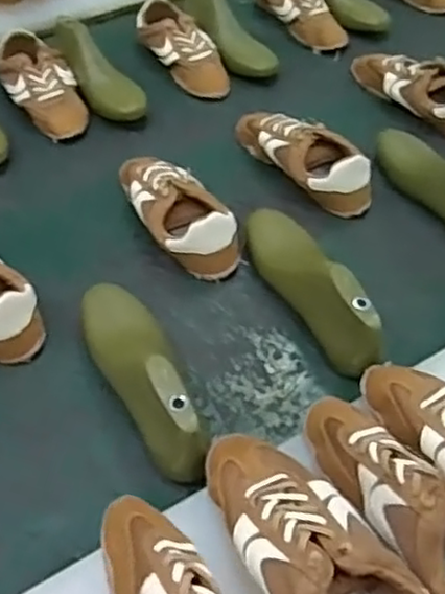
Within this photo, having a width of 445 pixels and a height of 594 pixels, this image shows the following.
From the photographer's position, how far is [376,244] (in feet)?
2.971

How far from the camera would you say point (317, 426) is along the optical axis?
0.635m

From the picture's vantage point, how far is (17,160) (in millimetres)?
974

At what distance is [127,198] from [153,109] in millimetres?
232

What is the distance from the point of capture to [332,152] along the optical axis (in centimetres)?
91.1

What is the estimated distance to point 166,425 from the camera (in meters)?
0.631

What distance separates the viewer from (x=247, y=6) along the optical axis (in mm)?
1281

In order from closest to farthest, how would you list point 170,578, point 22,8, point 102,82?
point 170,578
point 102,82
point 22,8

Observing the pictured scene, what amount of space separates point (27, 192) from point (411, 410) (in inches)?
23.17

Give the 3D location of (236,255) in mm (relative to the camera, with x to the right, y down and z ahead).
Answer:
(16, -49, 837)

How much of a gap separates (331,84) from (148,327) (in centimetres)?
60.7

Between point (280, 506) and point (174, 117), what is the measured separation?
0.670 m

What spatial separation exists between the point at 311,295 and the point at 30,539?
36.1 cm

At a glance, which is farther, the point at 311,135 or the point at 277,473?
the point at 311,135

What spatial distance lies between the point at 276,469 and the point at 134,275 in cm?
33.2

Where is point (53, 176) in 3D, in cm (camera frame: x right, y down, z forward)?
(-23.4, -16.7, 96.6)

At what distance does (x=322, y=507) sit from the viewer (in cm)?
56.4

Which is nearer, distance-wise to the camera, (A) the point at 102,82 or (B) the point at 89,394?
(B) the point at 89,394

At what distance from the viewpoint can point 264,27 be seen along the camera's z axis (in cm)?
124.8

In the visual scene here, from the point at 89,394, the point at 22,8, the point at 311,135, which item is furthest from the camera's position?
the point at 22,8

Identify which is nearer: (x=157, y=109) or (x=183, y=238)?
(x=183, y=238)

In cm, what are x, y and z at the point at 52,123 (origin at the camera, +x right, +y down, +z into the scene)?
(-24.4, -24.9, 100.0)

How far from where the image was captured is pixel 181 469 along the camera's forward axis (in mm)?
641
